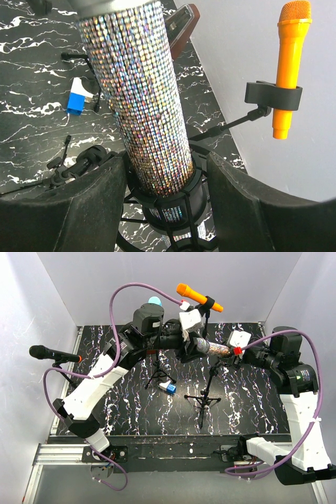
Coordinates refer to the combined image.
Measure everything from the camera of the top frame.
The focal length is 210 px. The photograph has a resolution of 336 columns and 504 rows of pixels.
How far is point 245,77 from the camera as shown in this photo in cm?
66.7

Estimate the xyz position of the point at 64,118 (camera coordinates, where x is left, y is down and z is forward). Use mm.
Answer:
(237, -17, 481)

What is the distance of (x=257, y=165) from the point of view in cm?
71.4

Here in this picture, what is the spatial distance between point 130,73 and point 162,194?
0.07m

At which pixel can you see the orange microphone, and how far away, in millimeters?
[288,62], 357 millimeters

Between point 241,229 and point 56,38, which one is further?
point 56,38

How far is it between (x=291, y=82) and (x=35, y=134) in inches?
20.01

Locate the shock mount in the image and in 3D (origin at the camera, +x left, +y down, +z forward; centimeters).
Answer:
(182, 201), at (-0.9, 4.6, 12.9)

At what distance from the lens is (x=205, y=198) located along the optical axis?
14.9cm

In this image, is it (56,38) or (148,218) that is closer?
(148,218)

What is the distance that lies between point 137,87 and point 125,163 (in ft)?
0.20

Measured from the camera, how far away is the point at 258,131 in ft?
2.23

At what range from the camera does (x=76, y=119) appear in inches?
19.48

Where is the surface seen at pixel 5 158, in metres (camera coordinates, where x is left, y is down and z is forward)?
(0.315, 0.063, 0.406)

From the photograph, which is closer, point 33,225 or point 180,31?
point 33,225

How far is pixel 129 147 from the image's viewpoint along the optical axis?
0.388 feet

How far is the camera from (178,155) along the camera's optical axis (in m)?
0.12

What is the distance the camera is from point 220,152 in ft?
2.31

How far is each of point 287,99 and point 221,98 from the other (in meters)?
0.39
